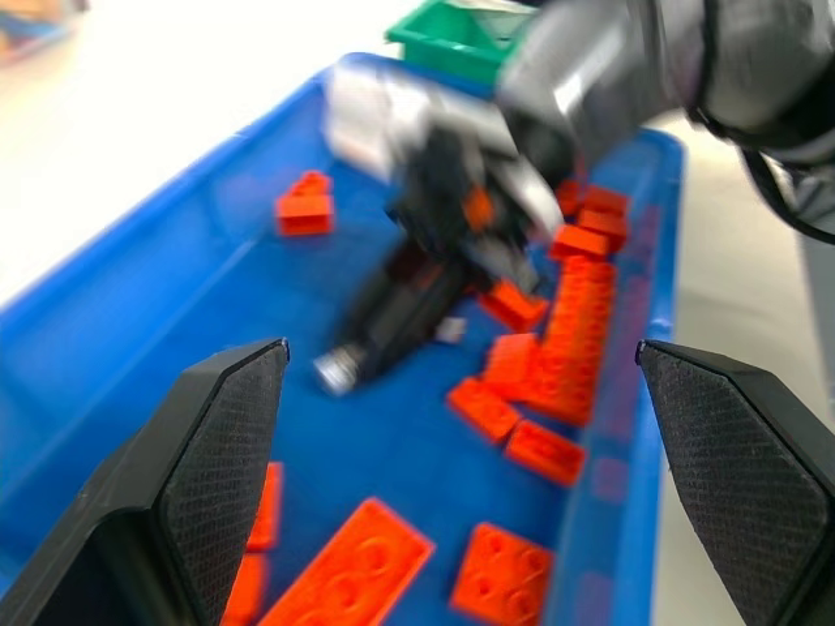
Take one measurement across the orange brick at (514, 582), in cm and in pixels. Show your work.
Physical size ≈ 3.0 cm
Endpoints: (462, 564), (544, 593)
Size in the image = √((544 - 462)² + (593 - 564)²) = 87 px
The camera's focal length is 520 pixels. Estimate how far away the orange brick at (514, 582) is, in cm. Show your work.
Distance from the camera = focal length × physical size / size in the image = 520 × 3.0 / 87 = 17.9 cm
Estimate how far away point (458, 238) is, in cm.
21.5
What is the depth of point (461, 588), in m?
0.18
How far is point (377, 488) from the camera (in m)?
0.21
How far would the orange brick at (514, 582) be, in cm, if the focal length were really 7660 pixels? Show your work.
Distance from the camera = focal length × physical size / size in the image = 7660 × 3.0 / 87 = 264.1 cm
